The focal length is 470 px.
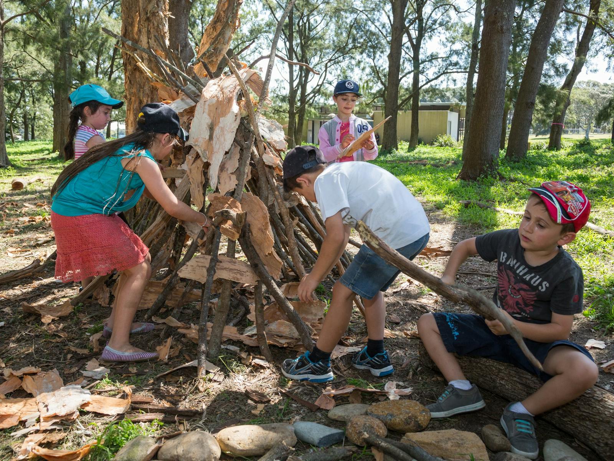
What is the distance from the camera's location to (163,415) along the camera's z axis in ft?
7.30

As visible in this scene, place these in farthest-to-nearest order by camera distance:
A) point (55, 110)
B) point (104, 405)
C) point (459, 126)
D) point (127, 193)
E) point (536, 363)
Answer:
point (459, 126)
point (55, 110)
point (127, 193)
point (104, 405)
point (536, 363)

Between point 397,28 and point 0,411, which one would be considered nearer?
point 0,411

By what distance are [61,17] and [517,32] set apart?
17.3 m

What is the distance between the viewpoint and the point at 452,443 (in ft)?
6.30

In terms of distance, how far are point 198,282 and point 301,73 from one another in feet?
67.6

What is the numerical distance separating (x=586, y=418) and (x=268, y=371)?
156 cm

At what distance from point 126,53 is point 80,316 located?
7.49ft

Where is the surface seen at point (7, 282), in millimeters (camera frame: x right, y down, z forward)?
(-2552, 442, 4008)

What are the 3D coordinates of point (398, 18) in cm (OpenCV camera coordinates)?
(342, -788, 1752)

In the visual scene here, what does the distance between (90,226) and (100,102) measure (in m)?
1.17

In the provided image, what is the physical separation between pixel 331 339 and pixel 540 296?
1027 millimetres

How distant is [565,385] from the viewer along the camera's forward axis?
1.99 metres

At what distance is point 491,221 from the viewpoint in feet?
18.6

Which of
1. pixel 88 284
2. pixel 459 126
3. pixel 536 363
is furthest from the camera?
pixel 459 126

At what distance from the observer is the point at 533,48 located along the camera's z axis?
11.9m

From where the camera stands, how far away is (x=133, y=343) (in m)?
3.00

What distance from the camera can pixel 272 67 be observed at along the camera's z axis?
3.46 m

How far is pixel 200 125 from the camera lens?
3.20 meters

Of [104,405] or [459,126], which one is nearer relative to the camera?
[104,405]

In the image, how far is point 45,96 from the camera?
3231 centimetres

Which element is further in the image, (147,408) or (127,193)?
(127,193)

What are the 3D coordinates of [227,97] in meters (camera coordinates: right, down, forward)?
(-0.55, -0.91, 3.24)
